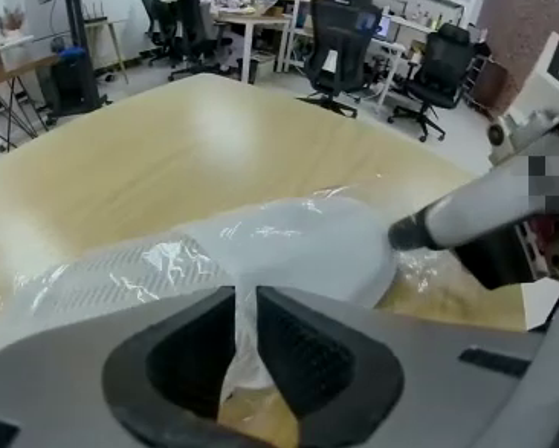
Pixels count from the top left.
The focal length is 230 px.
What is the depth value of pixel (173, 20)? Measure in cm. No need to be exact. 156 cm
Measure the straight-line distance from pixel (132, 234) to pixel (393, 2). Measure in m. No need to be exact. 4.68 m
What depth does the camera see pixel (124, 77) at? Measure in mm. 1958 mm
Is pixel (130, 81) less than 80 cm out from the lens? No
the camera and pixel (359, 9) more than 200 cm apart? No
